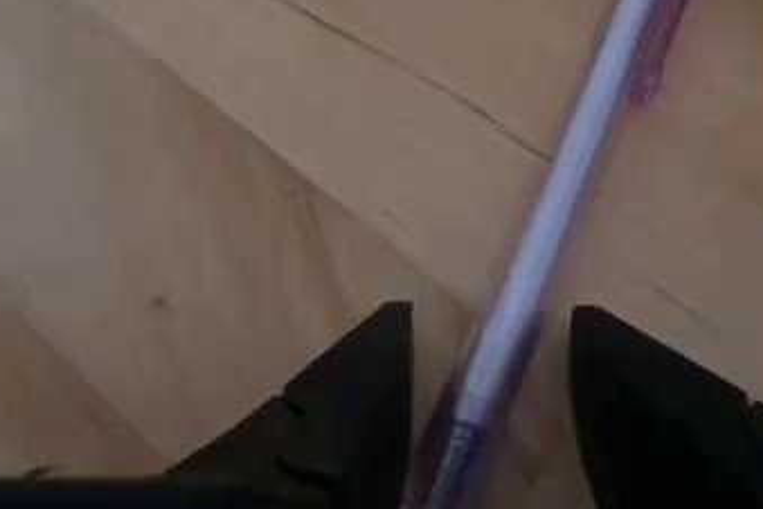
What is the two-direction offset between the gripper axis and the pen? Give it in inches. left by 0.3, down by 0.4
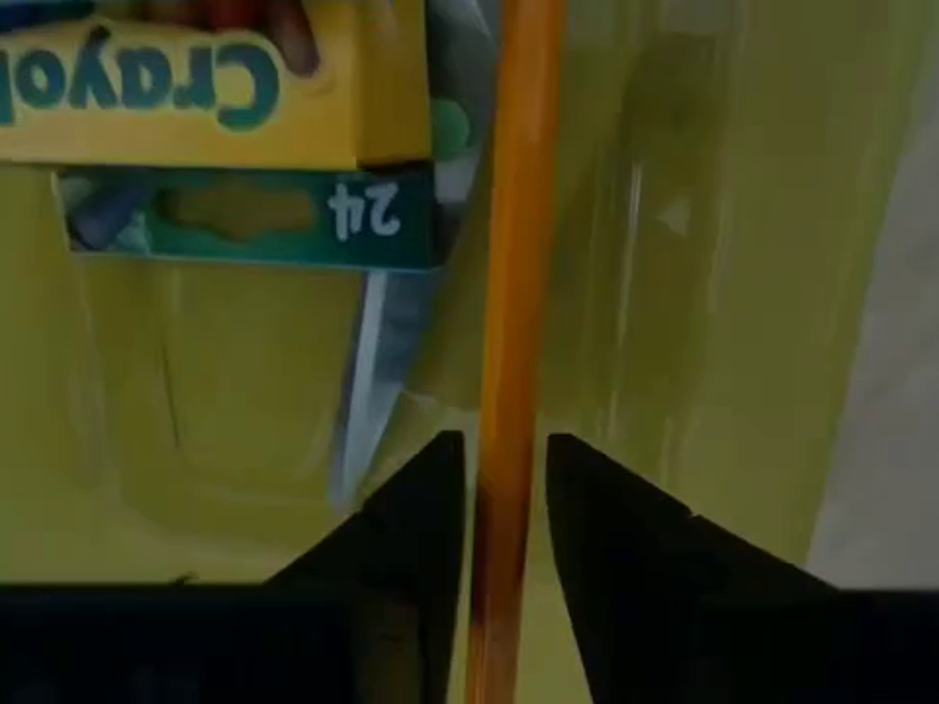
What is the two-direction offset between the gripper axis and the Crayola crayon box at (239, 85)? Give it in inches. left by 1.5, up by 2.4
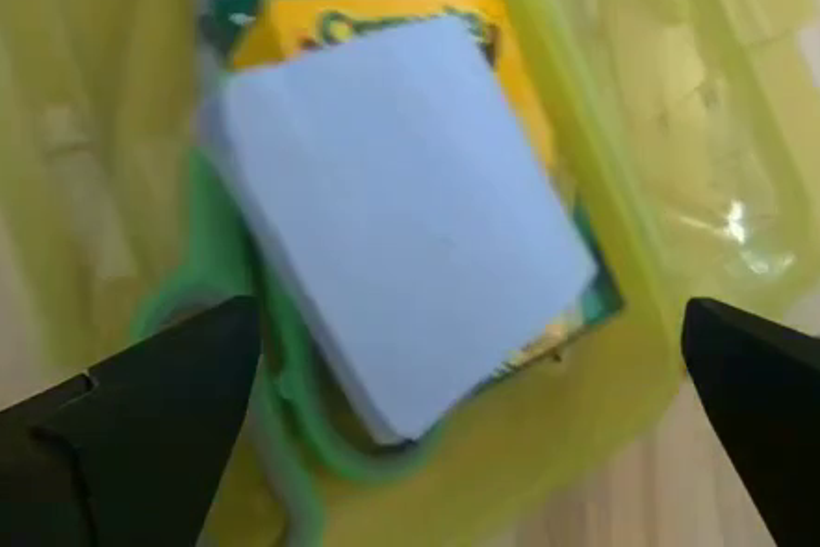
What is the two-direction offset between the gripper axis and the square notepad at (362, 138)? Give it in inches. left by 0.9, up by 1.0
